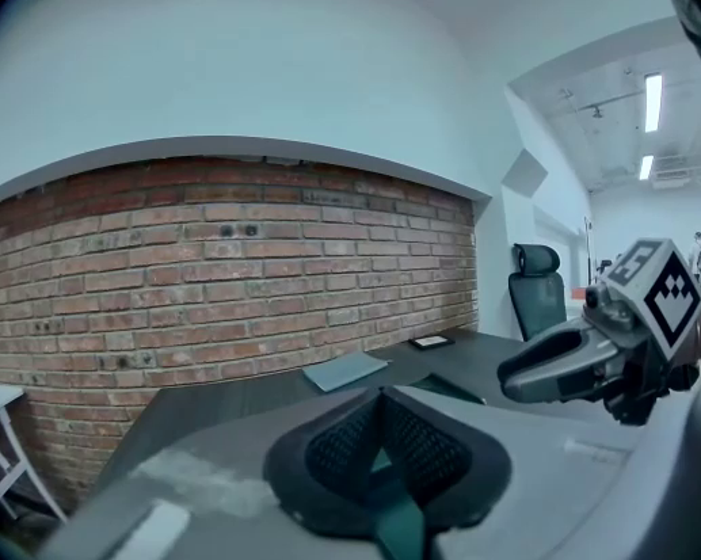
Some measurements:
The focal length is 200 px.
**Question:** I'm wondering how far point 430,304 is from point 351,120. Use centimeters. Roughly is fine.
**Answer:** roughly 76 cm

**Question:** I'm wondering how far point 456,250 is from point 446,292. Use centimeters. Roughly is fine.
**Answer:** roughly 22 cm

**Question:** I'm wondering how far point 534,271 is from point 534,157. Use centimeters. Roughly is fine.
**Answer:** roughly 63 cm

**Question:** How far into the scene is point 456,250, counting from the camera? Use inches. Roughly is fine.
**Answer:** About 36 in from the camera.

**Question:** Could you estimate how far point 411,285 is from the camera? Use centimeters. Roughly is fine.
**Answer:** Looks like 80 cm.

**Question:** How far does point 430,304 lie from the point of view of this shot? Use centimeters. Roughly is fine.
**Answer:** Around 84 cm.

